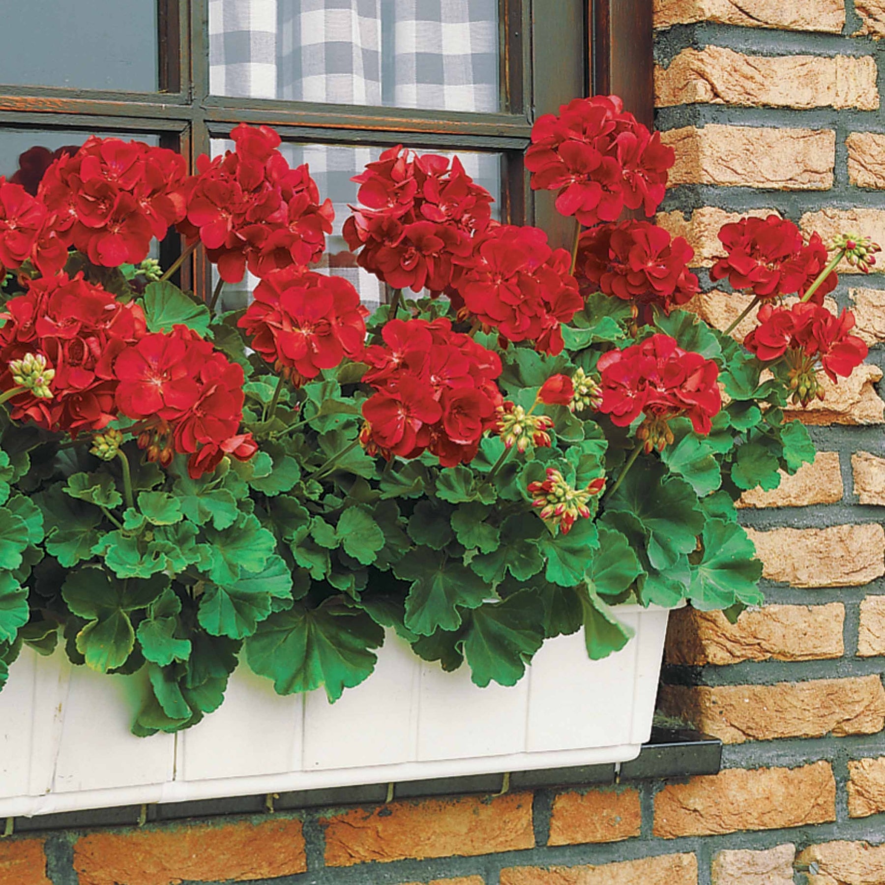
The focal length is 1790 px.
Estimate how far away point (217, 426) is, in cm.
130.1
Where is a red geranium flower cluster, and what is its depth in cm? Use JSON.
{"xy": [256, 208], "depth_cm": 145.6}
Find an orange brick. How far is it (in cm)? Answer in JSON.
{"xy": [429, 830], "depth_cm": 172.9}
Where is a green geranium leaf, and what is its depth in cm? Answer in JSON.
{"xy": [315, 648], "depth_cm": 146.1}
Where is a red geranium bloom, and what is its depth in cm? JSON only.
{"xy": [598, 159], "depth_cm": 154.2}
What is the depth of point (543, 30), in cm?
186.7
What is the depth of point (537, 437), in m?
1.403
